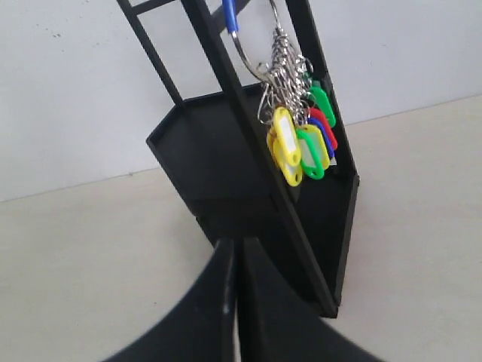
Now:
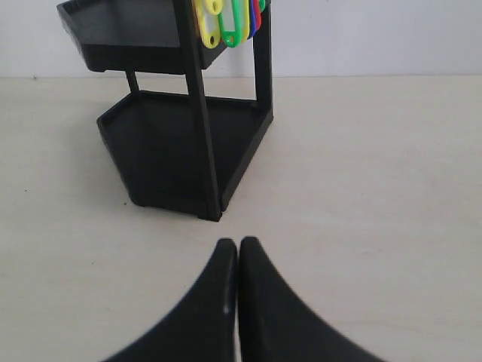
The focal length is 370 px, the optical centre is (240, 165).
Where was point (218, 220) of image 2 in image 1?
[335, 316]
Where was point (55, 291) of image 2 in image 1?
out of view
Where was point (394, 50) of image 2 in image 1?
[471, 70]
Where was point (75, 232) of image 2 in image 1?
hidden
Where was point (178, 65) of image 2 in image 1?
[270, 205]
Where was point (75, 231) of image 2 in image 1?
hidden
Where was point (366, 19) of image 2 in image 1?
[432, 50]
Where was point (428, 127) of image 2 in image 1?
out of view
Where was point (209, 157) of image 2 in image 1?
[315, 268]
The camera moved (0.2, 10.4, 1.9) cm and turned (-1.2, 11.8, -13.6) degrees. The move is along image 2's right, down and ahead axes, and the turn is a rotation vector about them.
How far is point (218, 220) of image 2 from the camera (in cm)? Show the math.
In image 1: (335, 316)
Lens distortion: small
With the camera's turn undone = (335, 316) rotated by (1.2, -11.8, 13.6) degrees = (221, 313)
Parallax in y = 313 − 220 = 93 px
Pixels from centre = 313 − 165 = 148 px
Depth = (focal length × move down − pixels from centre × move ahead) ÷ parallax = (370 × 10.4 − 148 × 1.9) ÷ 93 = (3848 − 281.2) ÷ 93 = 3566.8 ÷ 93 = 38.4 cm
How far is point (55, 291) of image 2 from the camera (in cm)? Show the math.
In image 1: out of view, so can't triangulate
Depth ≈ 33.1 cm
